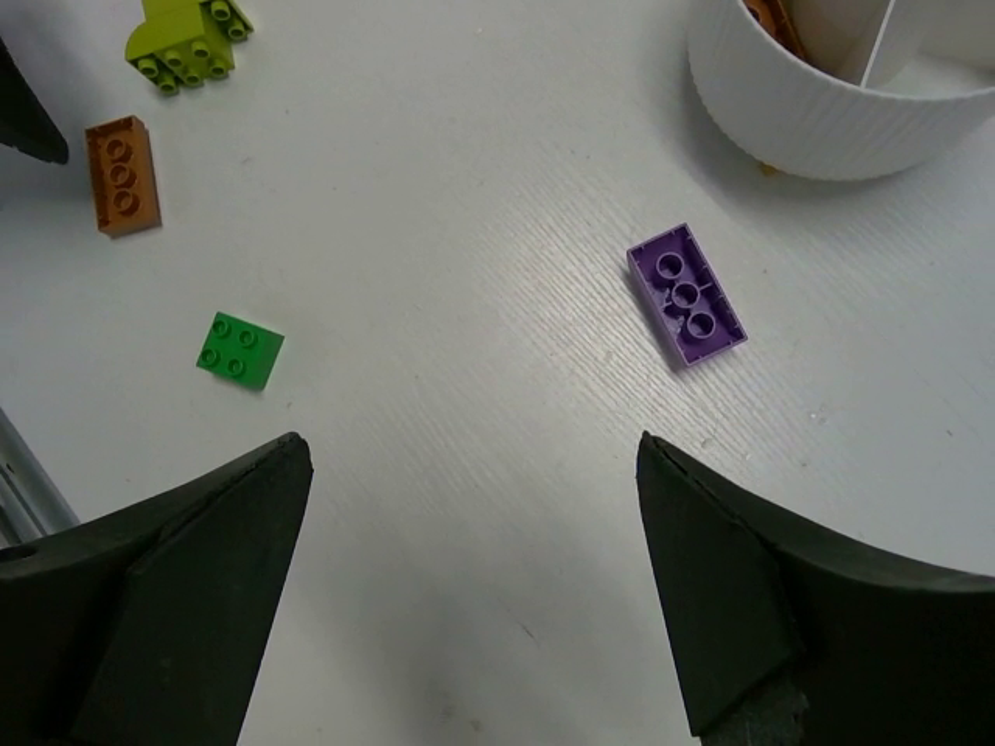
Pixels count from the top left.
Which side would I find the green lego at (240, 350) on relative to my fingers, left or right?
Left
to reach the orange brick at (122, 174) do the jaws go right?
No
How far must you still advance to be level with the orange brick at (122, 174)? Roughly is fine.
23 centimeters
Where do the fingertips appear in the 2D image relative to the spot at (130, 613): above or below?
Above
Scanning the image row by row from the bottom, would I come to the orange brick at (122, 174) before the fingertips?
No
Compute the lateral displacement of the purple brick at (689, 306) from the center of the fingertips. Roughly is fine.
Right by 10 centimeters
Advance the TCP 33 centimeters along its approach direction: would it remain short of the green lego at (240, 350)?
No
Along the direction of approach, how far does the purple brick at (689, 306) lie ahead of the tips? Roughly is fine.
13 centimeters
